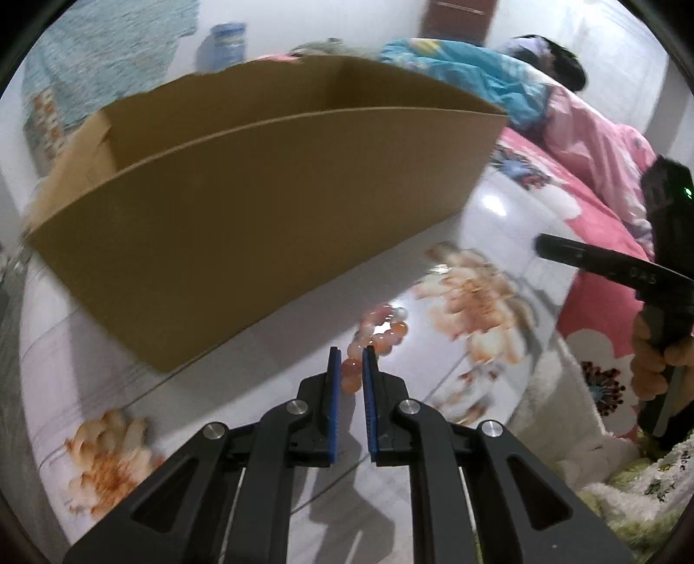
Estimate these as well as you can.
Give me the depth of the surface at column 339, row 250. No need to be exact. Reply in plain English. The depth is 155 mm.
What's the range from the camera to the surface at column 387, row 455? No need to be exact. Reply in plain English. 64 mm.
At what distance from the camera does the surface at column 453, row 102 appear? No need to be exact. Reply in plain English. Roughly 190 mm.
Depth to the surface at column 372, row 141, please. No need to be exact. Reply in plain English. 99 mm or so.
